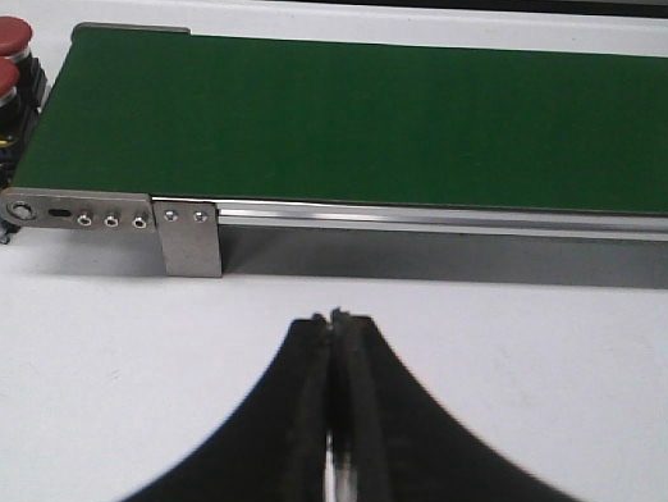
Say the depth of the spot at (539, 369). Reply in plain English.
=> Maybe 14.6 in.
Need depth of the spot at (14, 292) from the camera. Reply in plain English.
=> I'd estimate 14.7 in.
Which lies at a shorter distance from the camera: the spot at (476, 69) or the spot at (184, 350)? Reply in plain English.
=> The spot at (184, 350) is nearer.
How much distance separates the camera from the spot at (328, 115)? Reply in plain English.
=> 15.2 in, roughly.
Which is farther away in this picture, the spot at (460, 229) or the spot at (384, 478)? Reply in plain English.
=> The spot at (460, 229) is further.
